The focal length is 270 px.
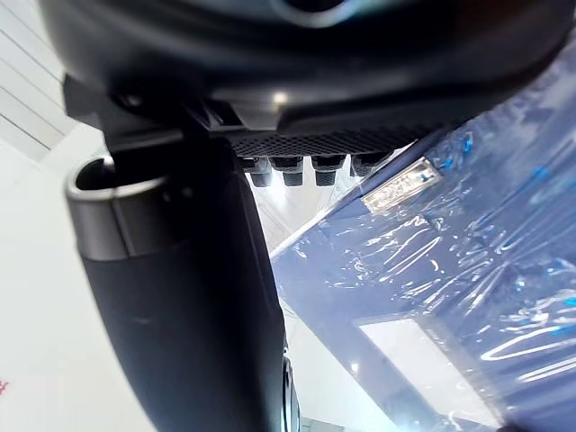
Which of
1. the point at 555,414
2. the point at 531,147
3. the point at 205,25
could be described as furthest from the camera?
the point at 555,414

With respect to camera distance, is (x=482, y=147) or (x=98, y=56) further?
(x=482, y=147)

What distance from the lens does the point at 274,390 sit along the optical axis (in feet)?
0.26

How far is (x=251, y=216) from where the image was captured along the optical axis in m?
0.07

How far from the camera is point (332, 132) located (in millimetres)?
72

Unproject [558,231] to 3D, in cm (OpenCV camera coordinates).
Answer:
(12.0, 0.6, 12.2)

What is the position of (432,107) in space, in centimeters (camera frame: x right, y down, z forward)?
(3.2, -2.6, 6.3)

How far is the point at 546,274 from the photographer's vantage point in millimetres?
132

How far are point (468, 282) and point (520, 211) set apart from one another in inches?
1.80

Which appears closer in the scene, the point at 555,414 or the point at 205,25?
the point at 205,25

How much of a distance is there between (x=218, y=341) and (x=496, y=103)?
3.42 inches

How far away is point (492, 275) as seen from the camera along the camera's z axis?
0.14 metres

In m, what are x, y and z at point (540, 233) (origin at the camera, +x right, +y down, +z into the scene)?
(0.114, 0.007, 0.125)

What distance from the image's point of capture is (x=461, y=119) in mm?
71

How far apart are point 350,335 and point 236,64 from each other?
0.20 metres

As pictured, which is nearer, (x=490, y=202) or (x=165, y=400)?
(x=165, y=400)

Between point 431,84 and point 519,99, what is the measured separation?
0.08 m

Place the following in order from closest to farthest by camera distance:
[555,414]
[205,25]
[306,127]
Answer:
[205,25] < [306,127] < [555,414]

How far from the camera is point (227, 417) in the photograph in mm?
67

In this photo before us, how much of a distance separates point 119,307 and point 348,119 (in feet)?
0.21

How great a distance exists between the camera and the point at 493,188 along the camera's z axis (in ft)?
0.41

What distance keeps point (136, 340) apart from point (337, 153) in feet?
0.24

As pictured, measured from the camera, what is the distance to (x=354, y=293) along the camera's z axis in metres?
0.18
